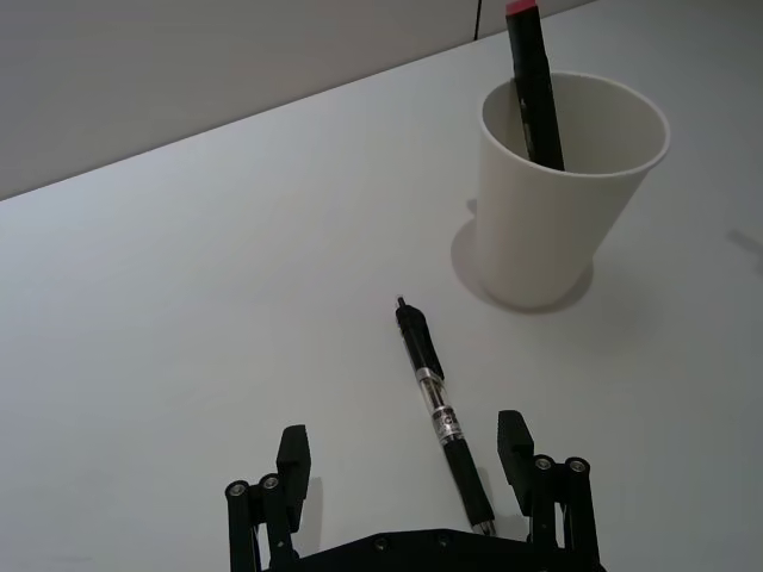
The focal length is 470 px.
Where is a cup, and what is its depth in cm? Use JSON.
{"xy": [544, 219], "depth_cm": 22.2}
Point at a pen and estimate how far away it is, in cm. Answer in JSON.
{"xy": [411, 322], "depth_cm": 27.9}
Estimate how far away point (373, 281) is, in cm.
30.9
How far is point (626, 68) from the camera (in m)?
0.477
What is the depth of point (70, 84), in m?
0.340
